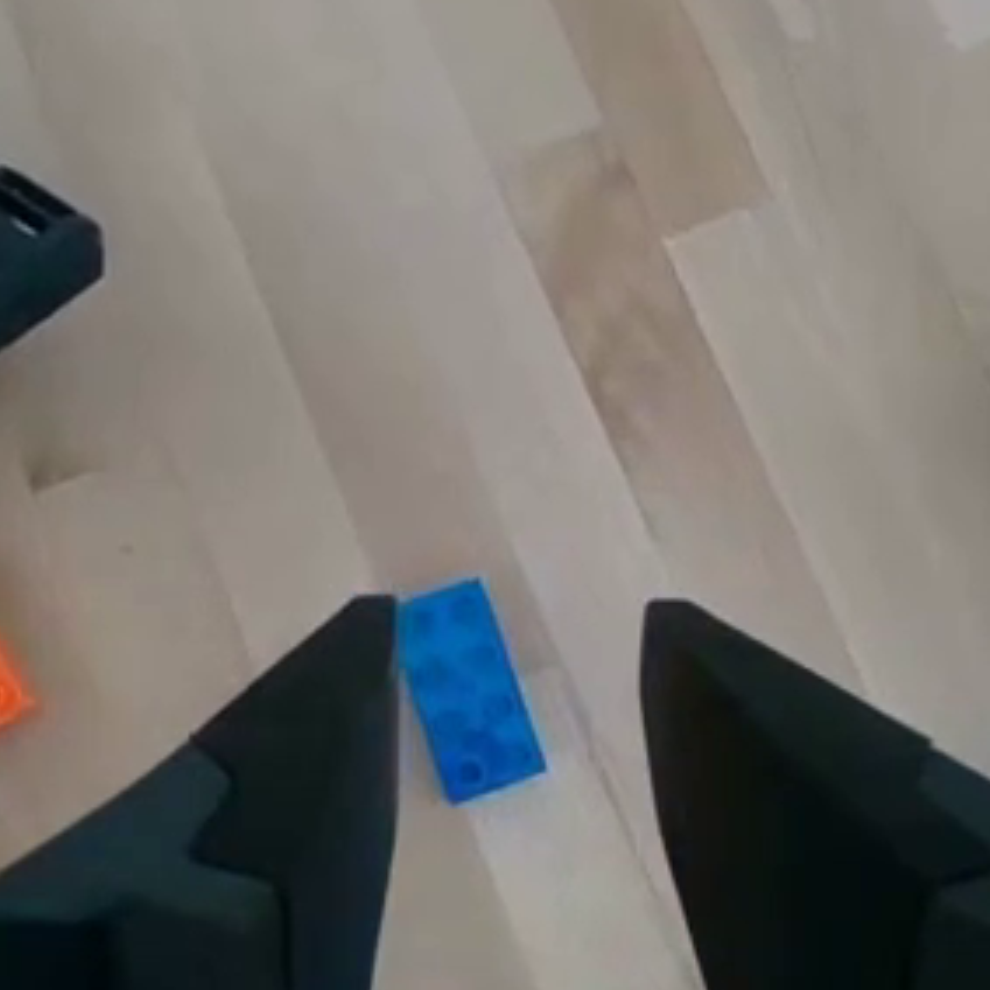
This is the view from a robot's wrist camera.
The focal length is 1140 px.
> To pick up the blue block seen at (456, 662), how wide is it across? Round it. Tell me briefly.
Looks like 3 cm.
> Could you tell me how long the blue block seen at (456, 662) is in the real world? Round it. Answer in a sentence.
I make the blue block seen at (456, 662) about 6 cm.
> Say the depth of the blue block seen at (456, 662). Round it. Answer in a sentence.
The depth is 36 cm.
